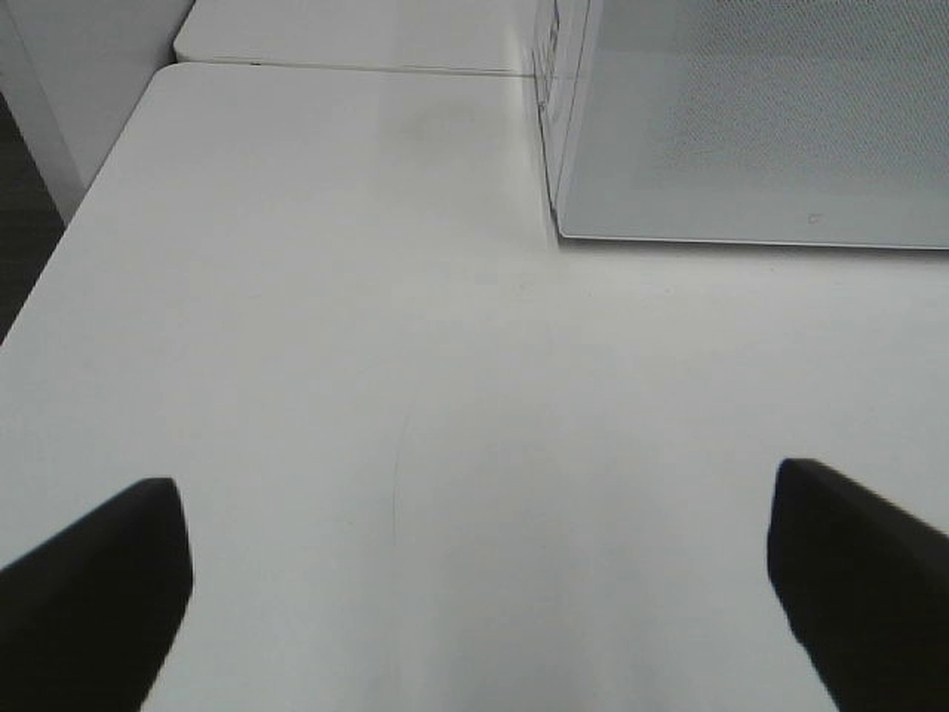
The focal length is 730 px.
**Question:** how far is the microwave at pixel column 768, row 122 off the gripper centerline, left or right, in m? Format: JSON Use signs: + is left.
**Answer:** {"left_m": -0.188}

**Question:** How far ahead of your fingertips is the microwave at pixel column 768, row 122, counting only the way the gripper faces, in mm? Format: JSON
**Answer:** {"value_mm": 363}

